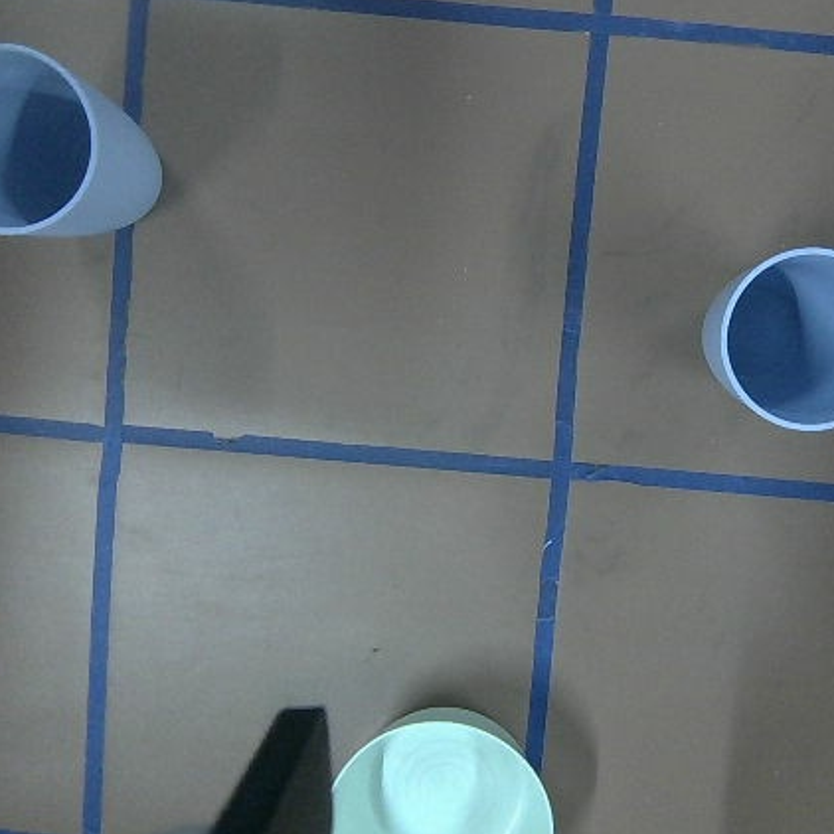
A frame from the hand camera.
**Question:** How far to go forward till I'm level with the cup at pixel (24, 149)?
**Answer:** approximately 30.6 centimeters

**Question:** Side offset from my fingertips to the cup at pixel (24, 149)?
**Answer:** 26.3 centimeters to the left

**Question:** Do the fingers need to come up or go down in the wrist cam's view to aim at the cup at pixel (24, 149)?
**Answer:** up

